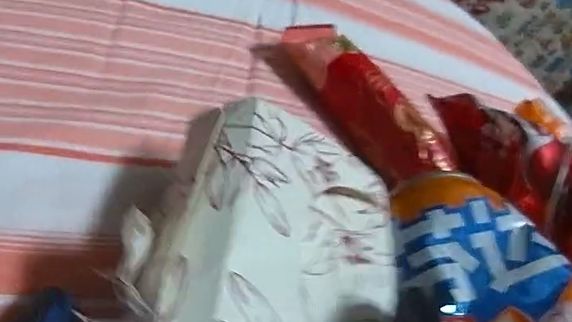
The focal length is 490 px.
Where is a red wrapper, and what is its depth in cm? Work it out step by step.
Position in the image: (379, 122)
Opposite edges: (339, 128), (390, 81)
Size in pixels = √((390 − 339)² + (128 − 81)²) = 69 px
Real size ≈ 3.0 cm
Depth = focal length × real size ÷ size in pixels = 490 × 3.0 ÷ 69 = 21.3 cm
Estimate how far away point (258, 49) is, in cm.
21.5
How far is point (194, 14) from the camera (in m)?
0.208
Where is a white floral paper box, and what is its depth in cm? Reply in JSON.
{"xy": [268, 274], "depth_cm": 10.2}
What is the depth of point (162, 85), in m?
0.177
